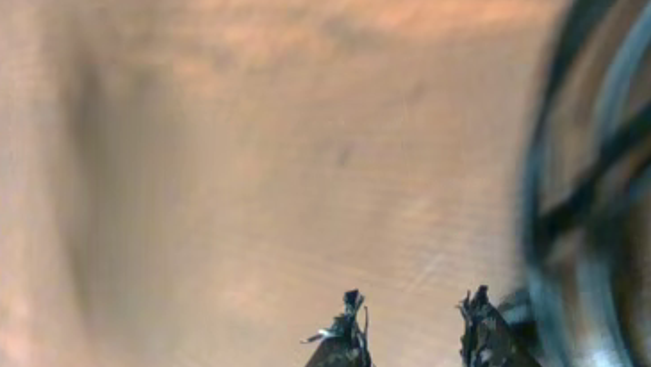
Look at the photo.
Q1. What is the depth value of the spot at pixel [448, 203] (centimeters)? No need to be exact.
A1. The spot at pixel [448, 203] sits about 17 centimeters away.

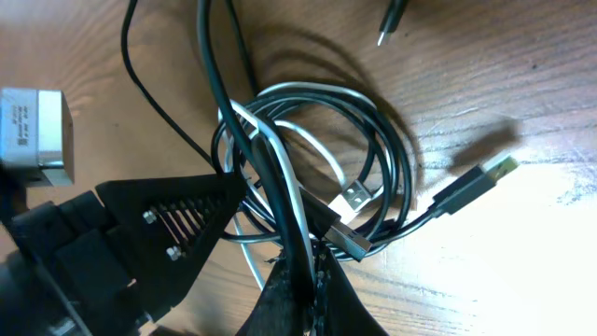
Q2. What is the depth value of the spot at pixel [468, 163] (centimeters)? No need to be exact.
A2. The spot at pixel [468, 163] sits about 16 centimeters away.

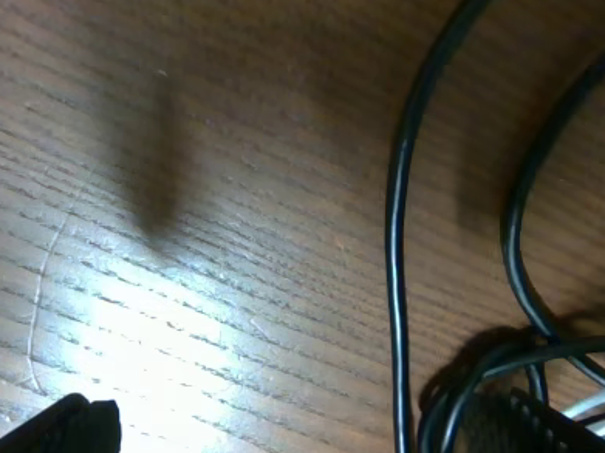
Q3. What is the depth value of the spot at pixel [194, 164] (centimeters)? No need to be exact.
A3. The spot at pixel [194, 164] sits about 12 centimeters away.

